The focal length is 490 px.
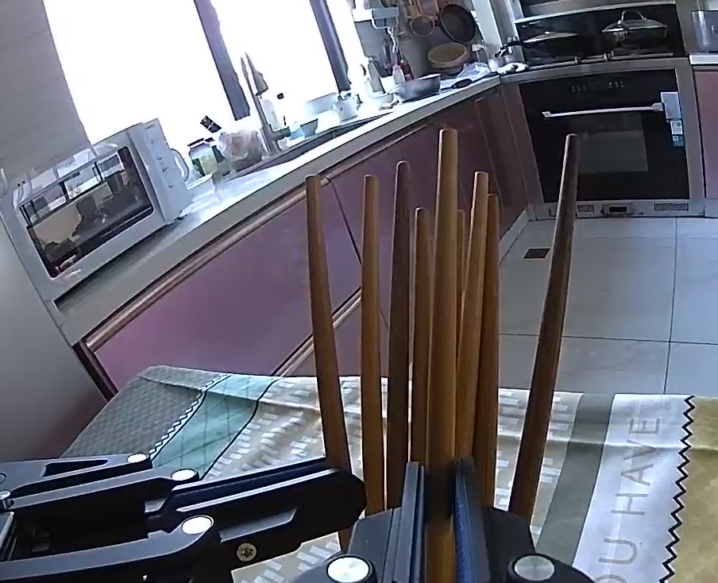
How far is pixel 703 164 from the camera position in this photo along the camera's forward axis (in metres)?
1.78

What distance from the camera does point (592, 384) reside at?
129.4 centimetres

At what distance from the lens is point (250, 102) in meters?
1.82

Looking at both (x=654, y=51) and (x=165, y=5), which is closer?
(x=165, y=5)

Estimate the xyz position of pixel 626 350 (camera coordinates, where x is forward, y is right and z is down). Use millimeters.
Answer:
(1357, 832, 170)

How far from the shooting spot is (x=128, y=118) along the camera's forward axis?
57.28 inches

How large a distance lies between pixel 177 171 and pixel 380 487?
113.8 centimetres

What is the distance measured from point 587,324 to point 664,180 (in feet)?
3.27

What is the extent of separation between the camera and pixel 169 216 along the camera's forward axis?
104.4 cm

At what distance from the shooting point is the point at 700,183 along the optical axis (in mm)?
1835

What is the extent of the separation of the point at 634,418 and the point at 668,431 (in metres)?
0.03

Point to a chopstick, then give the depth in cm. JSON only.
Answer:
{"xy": [445, 284], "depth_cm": 12.1}

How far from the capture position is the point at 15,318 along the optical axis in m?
0.56

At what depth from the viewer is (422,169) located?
1.63 metres

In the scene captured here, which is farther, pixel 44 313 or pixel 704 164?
pixel 704 164

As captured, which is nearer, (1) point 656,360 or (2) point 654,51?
(1) point 656,360

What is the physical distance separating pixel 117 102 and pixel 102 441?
1.34m

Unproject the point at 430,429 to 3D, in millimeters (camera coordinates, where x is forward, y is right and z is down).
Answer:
(113, 17, 33)
